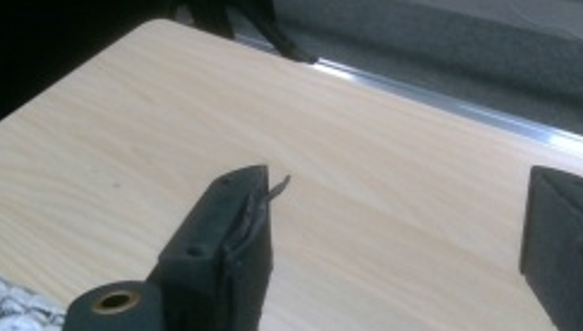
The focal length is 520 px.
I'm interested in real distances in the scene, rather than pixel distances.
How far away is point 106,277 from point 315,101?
0.750ft

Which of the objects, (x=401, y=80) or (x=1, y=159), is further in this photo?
(x=401, y=80)

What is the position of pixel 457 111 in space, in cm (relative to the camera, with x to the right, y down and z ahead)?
(42.3, -13.7, 128.9)

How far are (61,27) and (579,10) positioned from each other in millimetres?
1421

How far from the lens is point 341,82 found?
0.495 metres

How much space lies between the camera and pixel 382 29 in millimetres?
1630

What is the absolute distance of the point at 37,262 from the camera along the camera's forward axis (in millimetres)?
421

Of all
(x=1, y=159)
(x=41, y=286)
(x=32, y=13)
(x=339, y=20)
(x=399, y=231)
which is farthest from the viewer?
(x=339, y=20)

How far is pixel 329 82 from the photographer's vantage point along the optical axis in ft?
1.635

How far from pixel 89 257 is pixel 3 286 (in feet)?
0.847

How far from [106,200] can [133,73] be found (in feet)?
0.572

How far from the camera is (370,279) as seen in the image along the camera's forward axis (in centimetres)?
34.9

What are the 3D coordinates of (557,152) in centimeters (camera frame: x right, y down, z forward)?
(20.8, -1.0, 38.6)

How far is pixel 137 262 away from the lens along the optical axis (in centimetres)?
40.2

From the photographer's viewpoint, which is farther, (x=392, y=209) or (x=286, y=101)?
(x=286, y=101)

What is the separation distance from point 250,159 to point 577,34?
1354 millimetres

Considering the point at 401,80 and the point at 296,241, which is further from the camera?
the point at 401,80

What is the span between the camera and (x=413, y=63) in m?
1.495

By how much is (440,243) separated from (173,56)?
0.366m

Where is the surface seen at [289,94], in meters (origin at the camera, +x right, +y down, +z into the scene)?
(-0.001, -0.067, 0.498)

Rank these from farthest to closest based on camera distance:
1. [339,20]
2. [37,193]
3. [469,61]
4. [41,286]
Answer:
[339,20] > [469,61] > [37,193] > [41,286]

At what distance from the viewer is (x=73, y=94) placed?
22.37 inches

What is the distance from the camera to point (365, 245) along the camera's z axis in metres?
0.367
